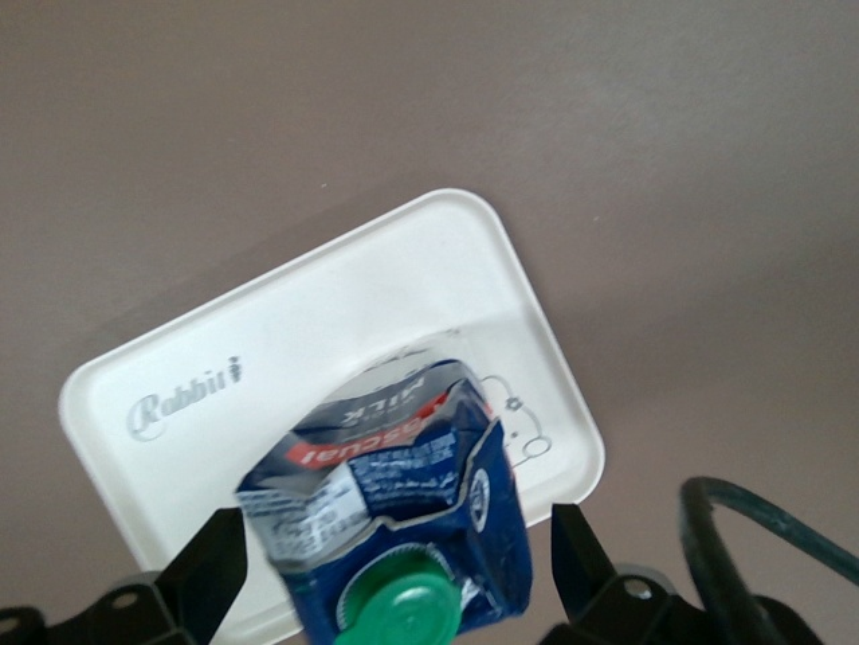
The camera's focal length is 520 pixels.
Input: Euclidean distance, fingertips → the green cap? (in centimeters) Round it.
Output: Roughly 3 centimeters.
